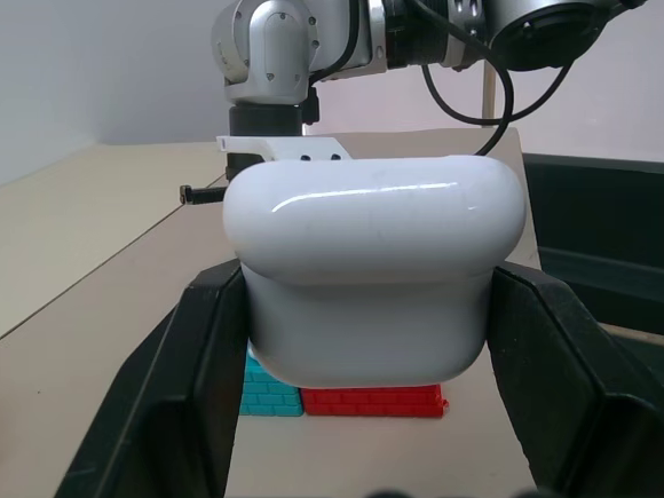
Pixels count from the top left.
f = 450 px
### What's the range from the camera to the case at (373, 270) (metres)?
Looks like 0.077 m.

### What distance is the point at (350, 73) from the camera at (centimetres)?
Maybe 30.6 cm.

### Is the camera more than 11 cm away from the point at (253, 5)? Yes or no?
Yes.

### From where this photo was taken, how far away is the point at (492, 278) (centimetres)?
The point at (492, 278) sits about 9.0 cm away.

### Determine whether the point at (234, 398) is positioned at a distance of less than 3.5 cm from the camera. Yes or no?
No.

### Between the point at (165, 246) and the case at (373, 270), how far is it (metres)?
It comes to 0.405 m.

